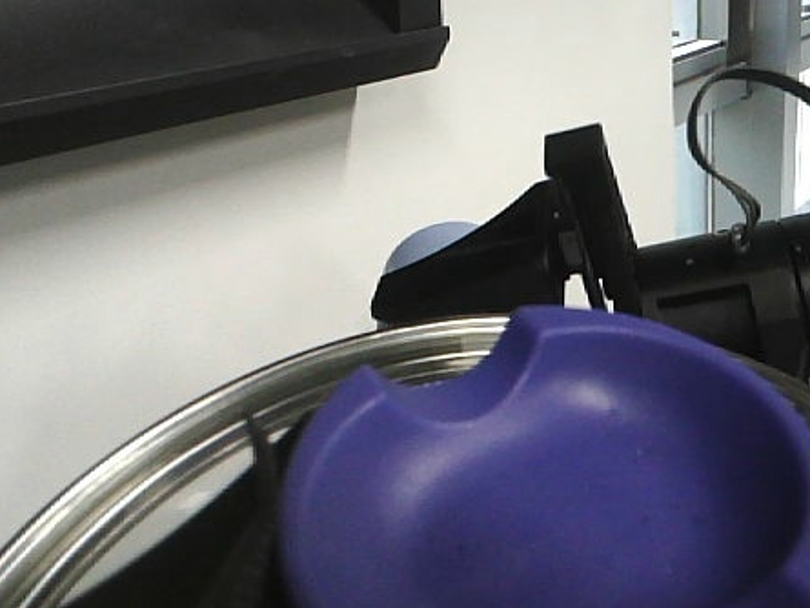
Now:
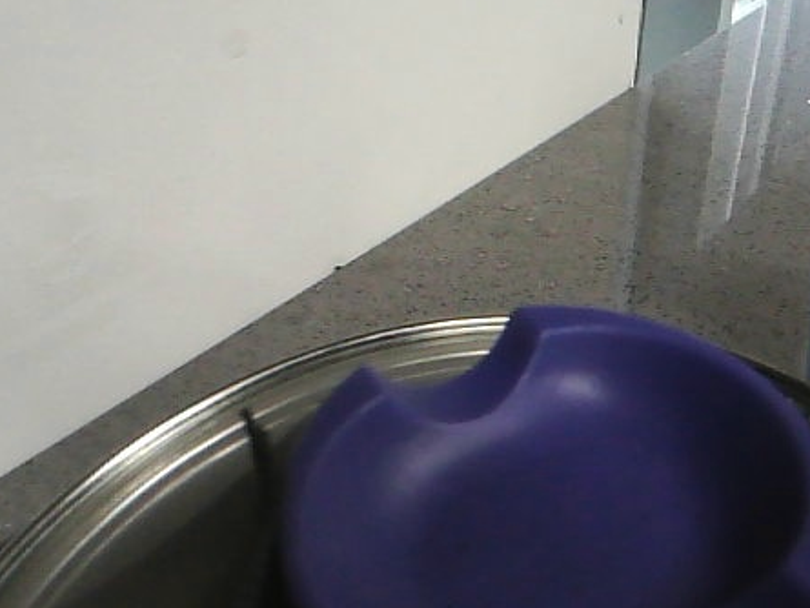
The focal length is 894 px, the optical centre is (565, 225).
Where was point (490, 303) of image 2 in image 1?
hidden
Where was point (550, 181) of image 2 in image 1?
hidden
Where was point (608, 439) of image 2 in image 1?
moved
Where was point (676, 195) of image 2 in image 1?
hidden
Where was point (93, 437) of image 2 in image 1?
hidden
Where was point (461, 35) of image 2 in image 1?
hidden
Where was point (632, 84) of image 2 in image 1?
hidden
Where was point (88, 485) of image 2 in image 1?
moved
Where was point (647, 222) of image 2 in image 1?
hidden
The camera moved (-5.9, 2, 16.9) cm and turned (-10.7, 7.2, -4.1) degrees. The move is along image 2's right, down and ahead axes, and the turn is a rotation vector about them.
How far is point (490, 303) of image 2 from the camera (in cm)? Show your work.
Same point in image 1: hidden, so can't triangulate
Estimated depth ≈ 47.7 cm
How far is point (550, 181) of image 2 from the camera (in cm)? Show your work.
Same point in image 1: hidden, so can't triangulate
Estimated depth ≈ 60.1 cm
